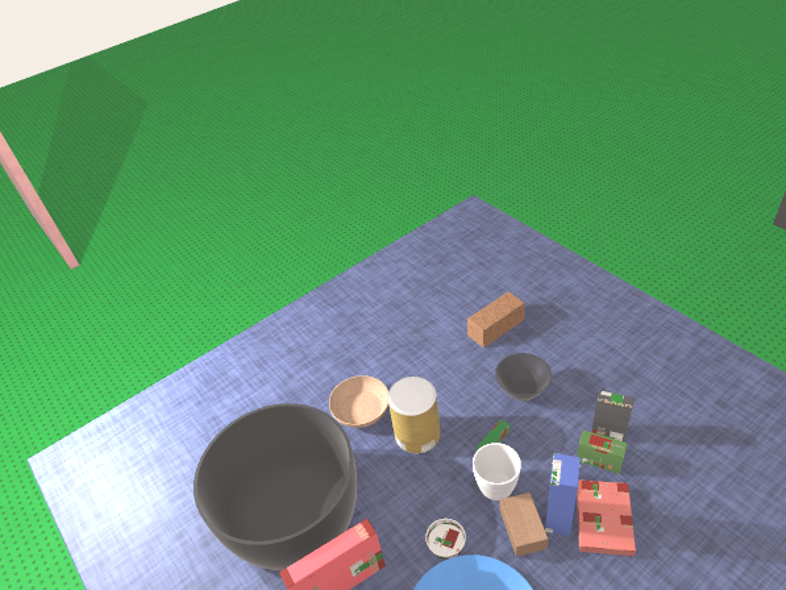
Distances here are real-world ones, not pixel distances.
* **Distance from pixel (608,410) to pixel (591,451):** 6.6cm
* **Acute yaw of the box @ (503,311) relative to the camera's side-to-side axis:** 38°
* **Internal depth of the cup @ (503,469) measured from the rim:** 6.1cm
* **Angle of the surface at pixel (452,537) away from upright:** 90°
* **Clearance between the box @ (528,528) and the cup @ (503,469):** 0.8cm
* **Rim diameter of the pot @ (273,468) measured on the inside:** 21.6cm
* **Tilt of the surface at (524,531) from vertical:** 90°
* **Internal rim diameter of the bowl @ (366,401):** 10.0cm
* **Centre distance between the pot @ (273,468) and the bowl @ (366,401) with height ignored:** 20.4cm
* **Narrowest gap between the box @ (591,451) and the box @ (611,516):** 2.4cm
